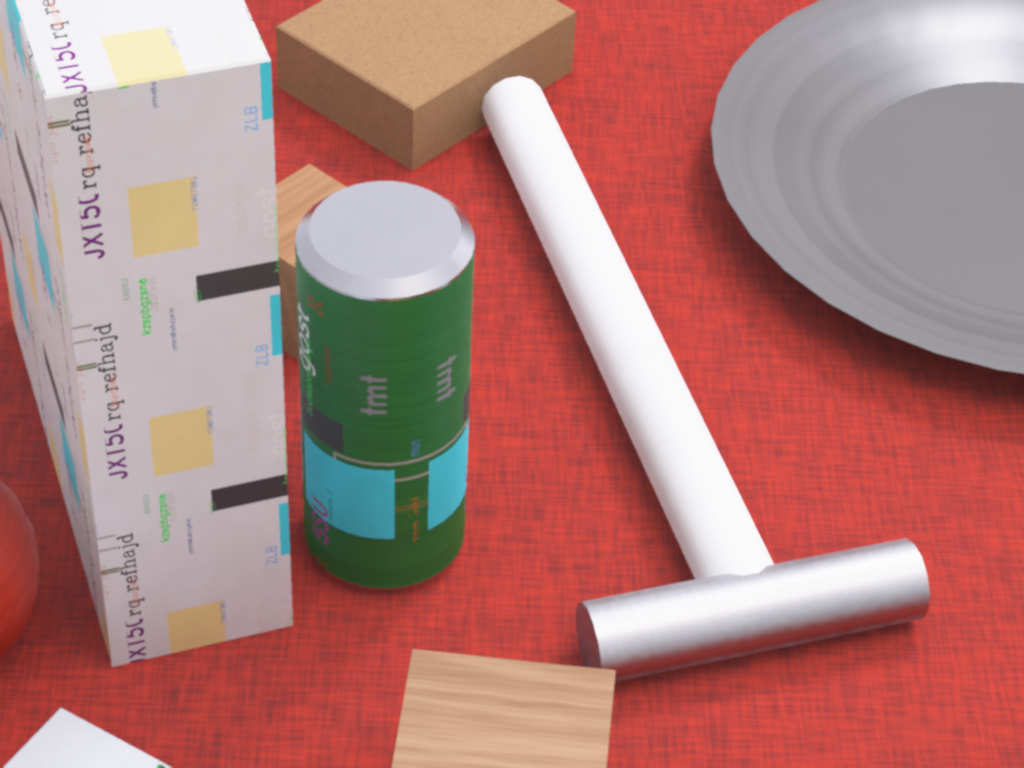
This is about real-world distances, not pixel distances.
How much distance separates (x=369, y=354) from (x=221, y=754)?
13.3cm

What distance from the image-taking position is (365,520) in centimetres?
76.1

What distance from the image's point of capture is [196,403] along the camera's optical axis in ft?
2.28

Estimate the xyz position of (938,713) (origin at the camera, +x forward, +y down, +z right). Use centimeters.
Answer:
(75.9, 10.3, 13.4)

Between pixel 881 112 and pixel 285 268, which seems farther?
pixel 881 112

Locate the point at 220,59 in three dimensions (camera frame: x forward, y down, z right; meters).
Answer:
(0.621, -0.083, -0.075)

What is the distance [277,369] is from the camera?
0.70 metres

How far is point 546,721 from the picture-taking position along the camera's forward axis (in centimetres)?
67.7

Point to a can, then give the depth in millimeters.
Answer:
(384,381), 719 millimeters

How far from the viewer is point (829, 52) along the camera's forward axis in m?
0.99

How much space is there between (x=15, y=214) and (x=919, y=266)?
0.34 meters

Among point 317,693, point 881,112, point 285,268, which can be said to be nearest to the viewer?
point 317,693

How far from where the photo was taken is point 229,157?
63.9 cm

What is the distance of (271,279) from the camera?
673mm

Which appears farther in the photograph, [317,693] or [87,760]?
[317,693]

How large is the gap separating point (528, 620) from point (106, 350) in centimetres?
18.3

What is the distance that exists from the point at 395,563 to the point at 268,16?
0.33 m

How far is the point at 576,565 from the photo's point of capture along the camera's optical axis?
2.622 feet
